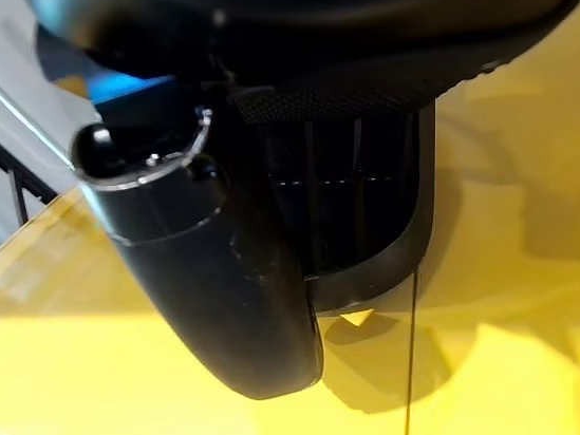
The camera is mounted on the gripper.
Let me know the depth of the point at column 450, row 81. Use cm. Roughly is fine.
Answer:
about 6 cm
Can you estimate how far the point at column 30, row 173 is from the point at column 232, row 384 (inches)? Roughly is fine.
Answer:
about 36 in
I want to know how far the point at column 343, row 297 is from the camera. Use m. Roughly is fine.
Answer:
about 0.11 m
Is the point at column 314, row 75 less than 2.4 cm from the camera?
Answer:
nope
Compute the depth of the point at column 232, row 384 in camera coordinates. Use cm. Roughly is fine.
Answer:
about 8 cm
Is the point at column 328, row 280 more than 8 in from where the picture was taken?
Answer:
nope
